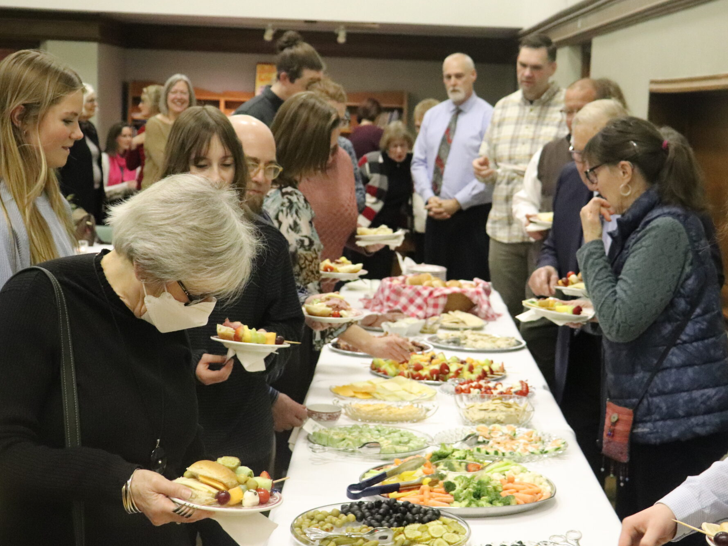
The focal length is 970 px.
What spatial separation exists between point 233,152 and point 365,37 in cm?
811

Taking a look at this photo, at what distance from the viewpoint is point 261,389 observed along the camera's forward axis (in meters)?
2.49

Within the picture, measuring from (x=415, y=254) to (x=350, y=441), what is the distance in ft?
19.1

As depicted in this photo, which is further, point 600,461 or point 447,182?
point 447,182

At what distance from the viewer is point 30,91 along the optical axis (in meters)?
2.15

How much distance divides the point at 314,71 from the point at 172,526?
3.27 meters

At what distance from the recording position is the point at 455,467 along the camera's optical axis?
223cm

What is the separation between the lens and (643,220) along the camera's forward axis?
2.59 m

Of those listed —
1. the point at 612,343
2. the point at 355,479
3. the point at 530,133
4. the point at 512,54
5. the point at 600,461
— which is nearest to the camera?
the point at 355,479

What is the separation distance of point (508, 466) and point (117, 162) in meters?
7.36

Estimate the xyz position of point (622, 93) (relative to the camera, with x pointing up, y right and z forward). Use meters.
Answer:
(0.93, 1.35, 5.01)

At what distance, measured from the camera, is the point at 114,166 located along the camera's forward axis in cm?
897

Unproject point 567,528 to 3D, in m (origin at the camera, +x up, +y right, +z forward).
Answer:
(-0.52, 0.42, 1.96)

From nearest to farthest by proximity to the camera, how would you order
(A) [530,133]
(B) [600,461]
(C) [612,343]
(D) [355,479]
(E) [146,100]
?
1. (D) [355,479]
2. (C) [612,343]
3. (B) [600,461]
4. (A) [530,133]
5. (E) [146,100]

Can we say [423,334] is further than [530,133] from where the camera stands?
No

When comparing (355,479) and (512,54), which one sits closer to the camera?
(355,479)

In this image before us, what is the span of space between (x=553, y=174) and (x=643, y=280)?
2.32m

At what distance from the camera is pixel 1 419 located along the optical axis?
1.53 meters

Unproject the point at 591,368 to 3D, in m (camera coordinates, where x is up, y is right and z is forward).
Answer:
(-0.38, 0.91, 3.85)

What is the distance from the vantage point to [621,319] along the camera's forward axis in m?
2.52

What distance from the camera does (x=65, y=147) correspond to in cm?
225

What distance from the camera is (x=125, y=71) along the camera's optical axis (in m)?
10.7

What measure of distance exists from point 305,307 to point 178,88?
13.9 ft
